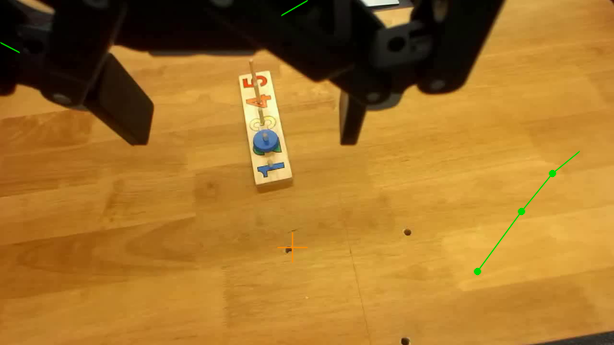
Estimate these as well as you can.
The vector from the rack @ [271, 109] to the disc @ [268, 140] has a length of 2.6in.
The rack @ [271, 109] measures 2.1in across.
